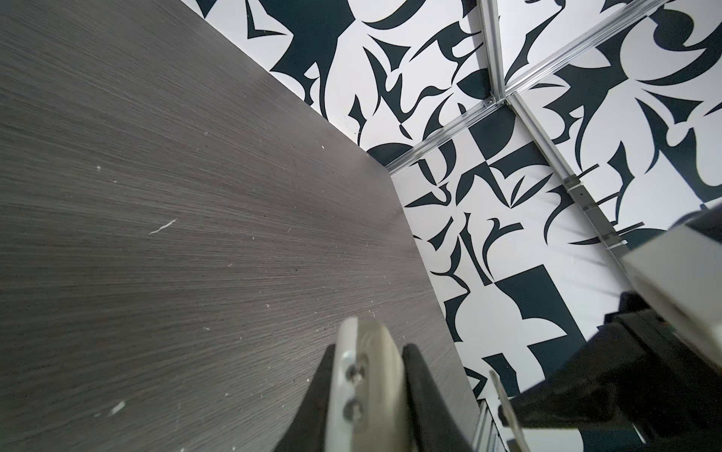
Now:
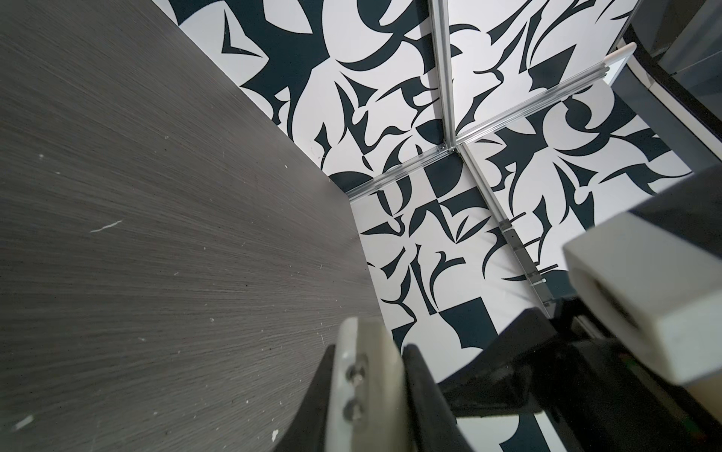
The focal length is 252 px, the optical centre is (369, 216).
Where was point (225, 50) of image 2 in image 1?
[250, 34]
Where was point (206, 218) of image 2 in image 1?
[251, 209]
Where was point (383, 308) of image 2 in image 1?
[433, 280]
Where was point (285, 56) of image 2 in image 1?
[309, 28]
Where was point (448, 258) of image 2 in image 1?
[502, 224]
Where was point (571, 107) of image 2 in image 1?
[662, 21]
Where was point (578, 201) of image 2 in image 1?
[672, 143]
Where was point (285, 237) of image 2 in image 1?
[328, 219]
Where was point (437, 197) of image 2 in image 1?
[486, 159]
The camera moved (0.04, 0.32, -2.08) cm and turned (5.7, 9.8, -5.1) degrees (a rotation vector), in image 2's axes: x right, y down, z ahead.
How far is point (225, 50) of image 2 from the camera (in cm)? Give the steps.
Match in image 1: (250, 34)
Lens distortion: small, but non-square pixels can throw off triangulation
Depth by eye ≈ 45.1 cm
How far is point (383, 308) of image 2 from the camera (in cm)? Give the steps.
Match in image 1: (433, 280)
Lens distortion: small
Without the rotation = (433, 280) rotated by (-5.7, -9.8, 5.1) degrees = (383, 309)
Disparity in y = 309 - 308 = 1 px, too small to triangulate
Depth by eye ≈ 83.4 cm
